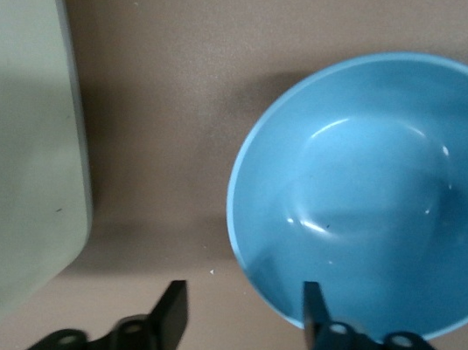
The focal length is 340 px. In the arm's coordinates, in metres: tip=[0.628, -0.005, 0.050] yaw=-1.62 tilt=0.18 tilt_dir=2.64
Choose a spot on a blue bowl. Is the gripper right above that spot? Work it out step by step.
Blue bowl: at (386, 181)
Where the gripper would land: (254, 264)
Error right in the image: about 0.073 m
Error up in the image: about 0.056 m
Image right, in the arm's axes = (cos(yaw), sin(yaw)) = (cos(-1.62), sin(-1.62)) = (-0.049, -0.999)
Image up, in the arm's axes = (-sin(yaw), cos(yaw)) = (0.999, -0.049)
Move = error right * image right + error up * image up = 0.073 * (-0.049, -0.999) + 0.056 * (0.999, -0.049) = (0.052, -0.076) m
New position = tip + move = (0.628, -0.005) + (0.052, -0.076) = (0.680, -0.081) m
Length of the move = sqrt(0.052^2 + (-0.076)^2) = 0.092 m
Lined up (within 0.02 m)? 0.092 >= 0.02, so no
